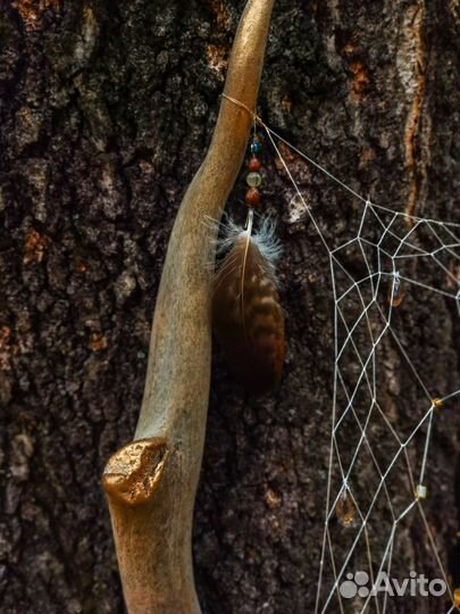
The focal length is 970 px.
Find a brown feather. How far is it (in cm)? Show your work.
Position in the image: (249, 316)
Edges: (237, 237), (260, 392)
Span in the image = √((260 - 237)² + (392 - 237)²) = 157 px
True span ≈ 6.9 cm
Distance from the camera = focal length × true span / span in the image = 970 × 6.9 / 157 = 42.6 cm
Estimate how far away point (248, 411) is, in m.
0.46
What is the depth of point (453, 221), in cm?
49.3
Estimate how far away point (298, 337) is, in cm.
46.3
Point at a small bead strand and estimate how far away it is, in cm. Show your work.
Position in the image: (253, 175)
Edges: (252, 207), (256, 137)
Span in the image = √((256 - 252)² + (207 - 137)²) = 70 px
True span ≈ 3.1 cm
Distance from the camera = focal length × true span / span in the image = 970 × 3.1 / 70 = 43.0 cm
